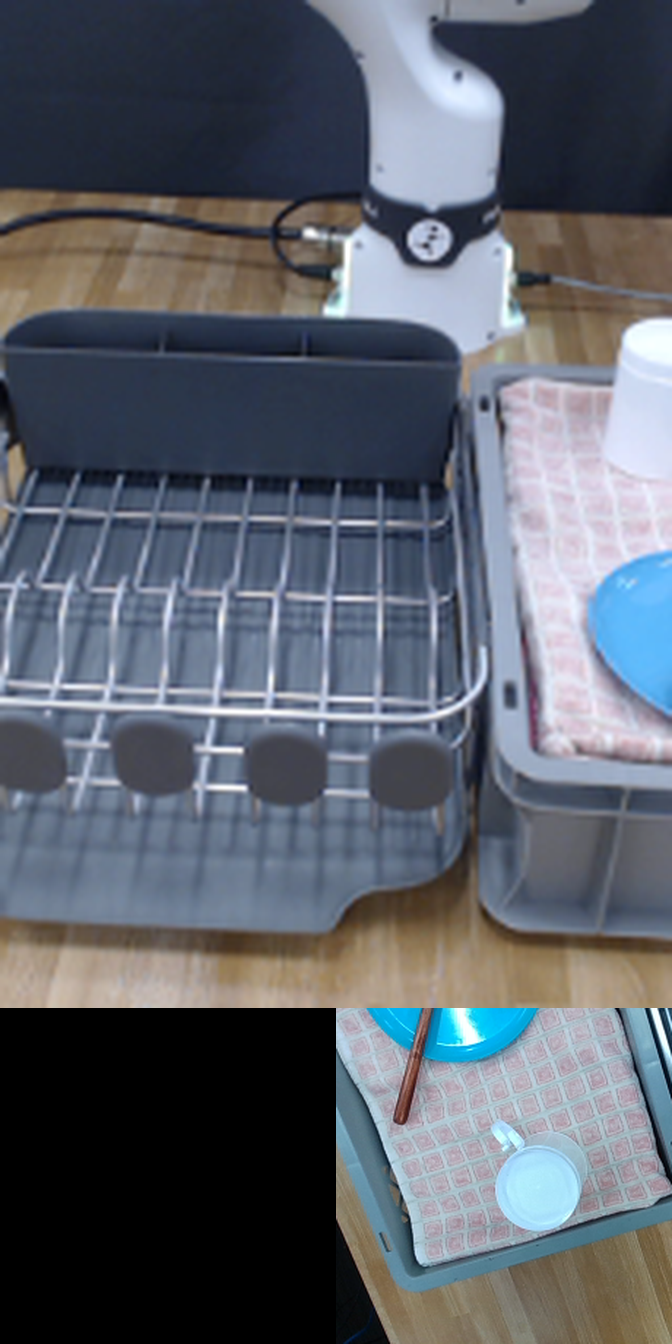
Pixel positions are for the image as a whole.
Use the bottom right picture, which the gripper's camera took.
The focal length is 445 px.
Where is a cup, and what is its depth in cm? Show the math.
Pixel: (539, 1186)
Opposite edges: (500, 1172), (580, 1188)
Span in pixels = √((580 − 500)² + (1188 − 1172)²) = 82 px
Real span ≈ 6.4 cm
Depth = focal length × real span / span in pixels = 445 × 6.4 / 82 = 34.7 cm
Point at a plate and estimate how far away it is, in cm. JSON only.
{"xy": [458, 1020], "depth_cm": 40.0}
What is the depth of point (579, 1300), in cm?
55.1
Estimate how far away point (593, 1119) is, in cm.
40.9
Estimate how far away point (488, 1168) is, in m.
0.428
